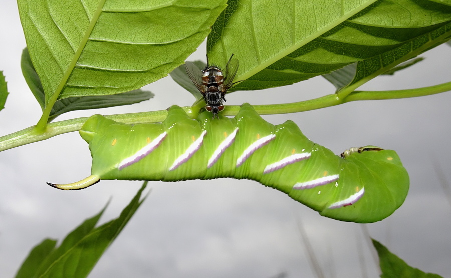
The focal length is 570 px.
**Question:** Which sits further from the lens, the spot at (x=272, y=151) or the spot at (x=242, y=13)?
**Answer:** the spot at (x=272, y=151)

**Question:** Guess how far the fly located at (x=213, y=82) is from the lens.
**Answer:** 4.3 in

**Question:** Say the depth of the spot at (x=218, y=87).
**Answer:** 4.3 in

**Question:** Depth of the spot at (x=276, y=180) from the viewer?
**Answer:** 5.1 in

